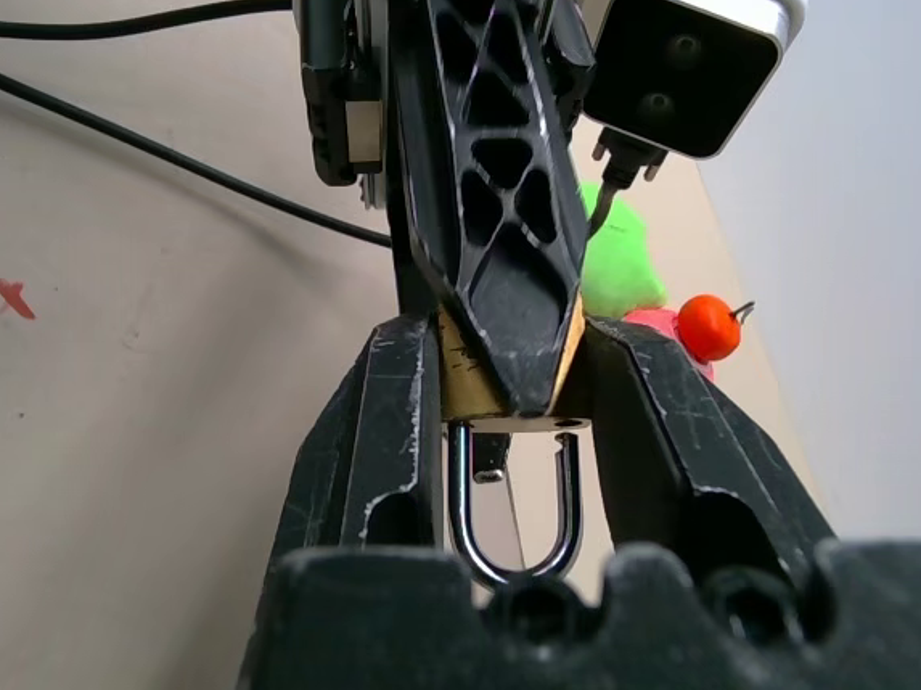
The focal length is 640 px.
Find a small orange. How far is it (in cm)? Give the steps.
Pixel: (706, 320)
Edge pixels: (705, 363), (718, 298)
Size in the image = sqrt((718 - 705)**2 + (363 - 298)**2) = 66 px
Actual size ~ 4.1 cm
Depth = focal length * actual size / size in the image = 640 * 4.1 / 66 = 39.8 cm
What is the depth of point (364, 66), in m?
0.13
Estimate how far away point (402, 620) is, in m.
0.05
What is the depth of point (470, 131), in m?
0.10
